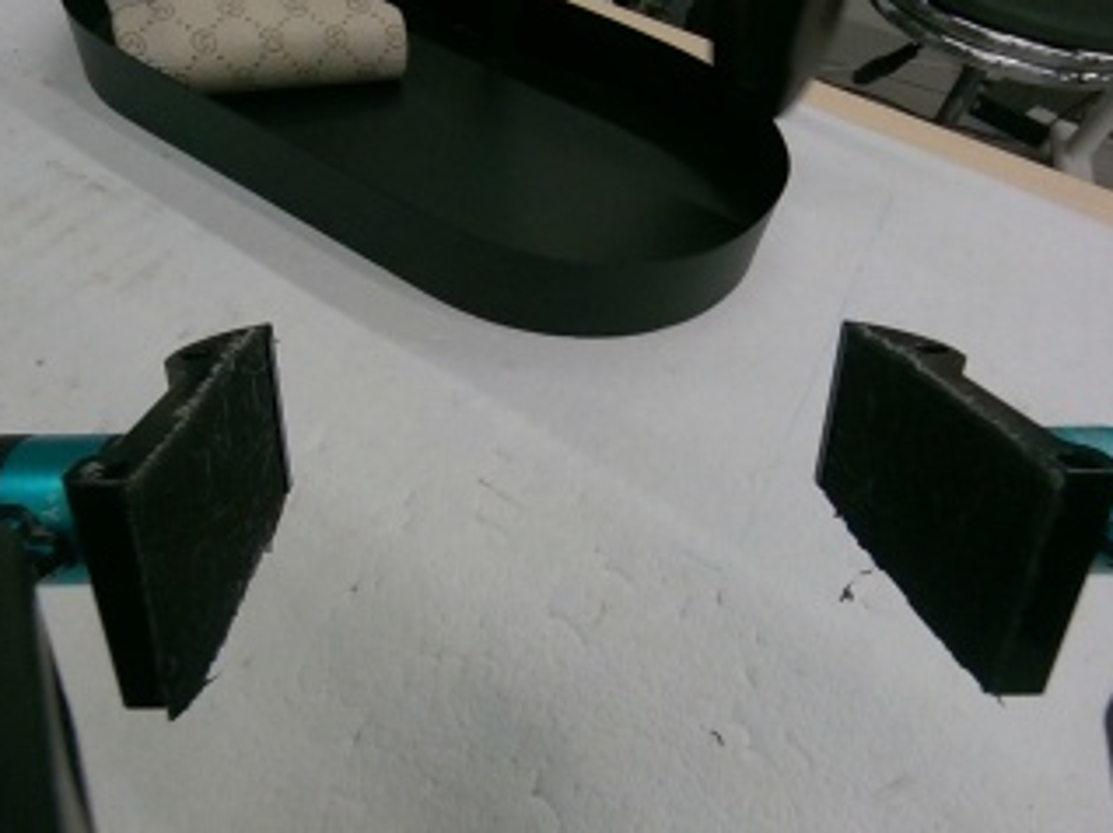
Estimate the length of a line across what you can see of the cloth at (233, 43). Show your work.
Real size ≈ 10.5 cm
Edge pixels: (117, 43), (404, 43)
Size in the image = 404 - 117 = 287 px
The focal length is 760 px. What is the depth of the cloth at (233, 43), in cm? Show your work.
Distance from the camera = focal length · real size / size in the image = 760 · 10.5 / 287 = 27.8 cm
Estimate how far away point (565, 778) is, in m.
0.15
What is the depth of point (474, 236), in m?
0.22
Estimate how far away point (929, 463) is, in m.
0.09
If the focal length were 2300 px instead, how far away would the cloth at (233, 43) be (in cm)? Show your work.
Distance from the camera = focal length · real size / size in the image = 2300 · 10.5 / 287 = 84.1 cm
